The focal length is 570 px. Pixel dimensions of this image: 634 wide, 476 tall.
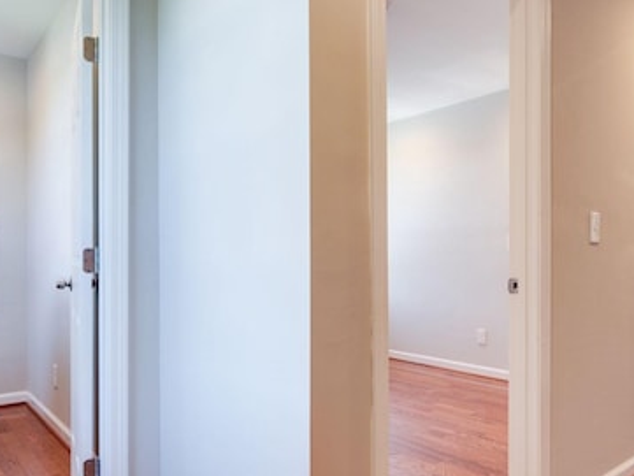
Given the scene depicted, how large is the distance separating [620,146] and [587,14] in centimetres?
57

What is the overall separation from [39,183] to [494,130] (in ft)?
11.2

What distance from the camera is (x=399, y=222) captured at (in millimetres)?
5698

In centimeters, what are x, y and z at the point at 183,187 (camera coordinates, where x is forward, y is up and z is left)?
(190, 16, 43)

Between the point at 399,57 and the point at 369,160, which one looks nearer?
the point at 369,160

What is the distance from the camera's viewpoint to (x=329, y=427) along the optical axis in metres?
1.33

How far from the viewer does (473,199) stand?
16.0ft

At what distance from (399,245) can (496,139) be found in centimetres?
150

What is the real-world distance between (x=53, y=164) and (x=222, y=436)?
233 centimetres

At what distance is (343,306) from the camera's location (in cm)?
137

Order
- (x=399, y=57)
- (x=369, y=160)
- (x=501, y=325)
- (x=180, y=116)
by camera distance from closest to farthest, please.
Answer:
(x=369, y=160) < (x=180, y=116) < (x=399, y=57) < (x=501, y=325)

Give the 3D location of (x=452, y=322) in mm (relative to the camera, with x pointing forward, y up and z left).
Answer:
(5040, -770, -1240)

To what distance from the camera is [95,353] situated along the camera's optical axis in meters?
2.00

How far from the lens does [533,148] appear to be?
1.93 m

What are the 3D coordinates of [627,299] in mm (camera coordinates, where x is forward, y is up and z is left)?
(2353, -269, -1362)

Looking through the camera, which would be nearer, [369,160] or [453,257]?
[369,160]

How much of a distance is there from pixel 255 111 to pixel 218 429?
35.7 inches

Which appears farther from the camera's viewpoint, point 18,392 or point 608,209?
point 18,392

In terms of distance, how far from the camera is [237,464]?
156cm

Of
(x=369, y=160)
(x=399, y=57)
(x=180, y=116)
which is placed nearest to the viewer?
(x=369, y=160)

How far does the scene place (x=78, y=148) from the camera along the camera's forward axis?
217 cm

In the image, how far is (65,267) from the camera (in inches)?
122

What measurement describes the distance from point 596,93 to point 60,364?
3.01 m
